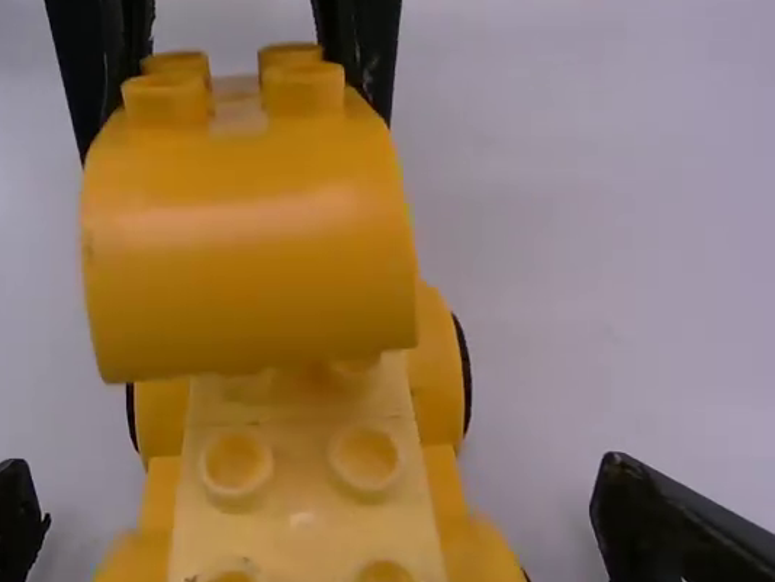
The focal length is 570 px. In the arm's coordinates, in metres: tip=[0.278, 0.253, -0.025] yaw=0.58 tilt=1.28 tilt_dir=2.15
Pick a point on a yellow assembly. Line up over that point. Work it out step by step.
Yellow assembly: pixel (273, 322)
Spot straight below the gripper: (316, 488)
Error right in the picture ≈ -0.004 m
Error up in the picture ≈ -0.006 m (as if seen from straight overhead; perspective puts the point's pixel above the landing spot)
Picture right, in the arm's axes = (cos(yaw), sin(yaw)) = (cos(0.58), sin(0.58)) = (0.836, 0.548)
Picture up, in the arm's axes = (-sin(yaw), cos(yaw)) = (-0.548, 0.836)
Move = error right * picture right + error up * picture up = -0.004 * (0.836, 0.548) + (-0.006) * (-0.548, 0.836) = (0.000, -0.007) m
Goal = tip + move = (0.278, 0.253) + (0.000, -0.007) = (0.278, 0.246) m
Distance to move = sqrt(0.000^2 + (-0.007)^2) = 0.007 m
Lined up to begin with (within 0.02 m)? 0.007 < 0.02, so yes
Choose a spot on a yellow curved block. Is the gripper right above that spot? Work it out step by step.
Yellow curved block: pixel (247, 244)
Spot straight below the gripper: (316, 488)
Error right in the picture ≈ -0.007 m
Error up in the picture ≈ 0.001 m
Picture right, in the arm's axes = (cos(yaw), sin(yaw)) = (cos(0.58), sin(0.58)) = (0.836, 0.548)
Picture up, in the arm's axes = (-sin(yaw), cos(yaw)) = (-0.548, 0.836)
Move = error right * picture right + error up * picture up = -0.007 * (0.836, 0.548) + 0.001 * (-0.548, 0.836) = (-0.006, -0.003) m
Goal = tip + move = (0.278, 0.253) + (-0.006, -0.003) = (0.272, 0.250) m
Distance to move = sqrt((-0.006)^2 + (-0.003)^2) = 0.007 m
Lined up (within 0.02 m)? 0.007 < 0.02, so yes
